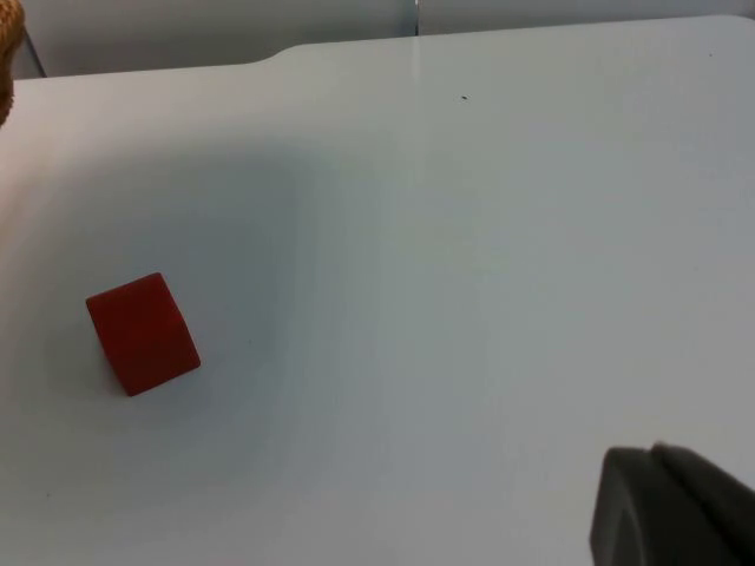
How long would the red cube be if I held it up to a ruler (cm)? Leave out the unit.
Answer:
6.8
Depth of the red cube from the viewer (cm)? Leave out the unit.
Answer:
43.8
